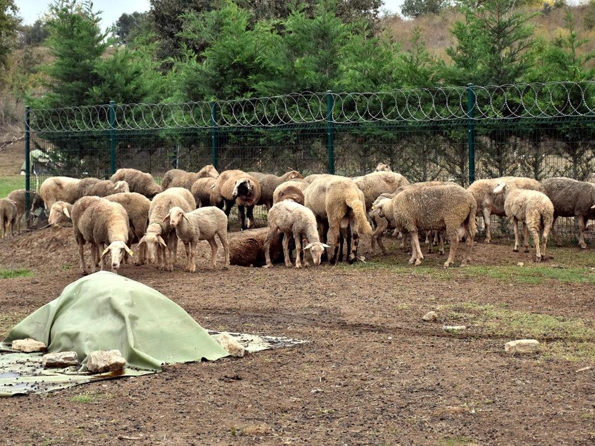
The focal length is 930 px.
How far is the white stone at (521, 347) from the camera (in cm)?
893.0
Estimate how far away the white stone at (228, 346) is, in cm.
908.6
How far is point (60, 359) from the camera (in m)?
8.625
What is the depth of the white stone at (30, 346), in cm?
935.9
